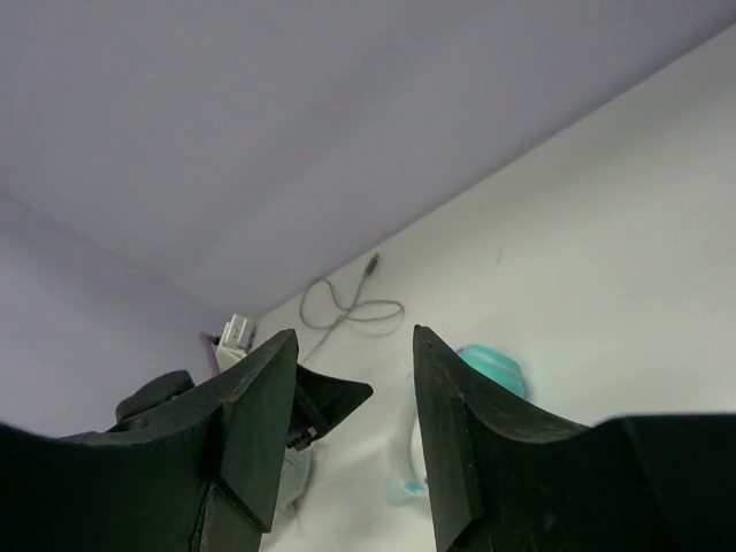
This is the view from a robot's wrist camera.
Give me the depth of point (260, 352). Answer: It's roughly 0.120 metres from the lens.
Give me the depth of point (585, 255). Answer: It's roughly 0.530 metres from the lens.
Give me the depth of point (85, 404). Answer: It's roughly 0.831 metres from the lens.
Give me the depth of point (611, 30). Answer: It's roughly 0.588 metres from the lens.
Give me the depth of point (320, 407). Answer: It's roughly 0.469 metres from the lens.
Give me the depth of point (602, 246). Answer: It's roughly 0.521 metres from the lens.
